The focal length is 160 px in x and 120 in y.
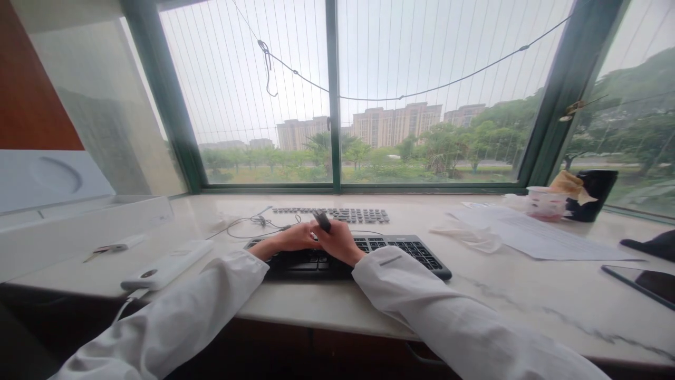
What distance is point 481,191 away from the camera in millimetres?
858

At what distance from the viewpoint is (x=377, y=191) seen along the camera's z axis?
923 millimetres

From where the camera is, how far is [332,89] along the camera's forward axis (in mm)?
762

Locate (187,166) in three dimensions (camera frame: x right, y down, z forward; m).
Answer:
(-0.911, -0.194, 1.048)

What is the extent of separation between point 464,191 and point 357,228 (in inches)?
29.13

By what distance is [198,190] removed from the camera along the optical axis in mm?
1132

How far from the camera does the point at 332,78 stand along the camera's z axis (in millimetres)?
740

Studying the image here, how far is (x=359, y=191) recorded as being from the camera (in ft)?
3.051

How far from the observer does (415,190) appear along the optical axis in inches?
35.61

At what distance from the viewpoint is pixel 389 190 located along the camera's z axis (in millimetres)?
920

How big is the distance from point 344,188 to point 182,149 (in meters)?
1.039

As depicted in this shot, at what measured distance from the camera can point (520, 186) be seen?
0.816 m

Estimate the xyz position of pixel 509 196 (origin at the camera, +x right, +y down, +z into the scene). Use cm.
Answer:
(72.0, 3.8, 64.6)

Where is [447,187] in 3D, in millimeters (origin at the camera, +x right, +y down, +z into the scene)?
(648, -12, 886)
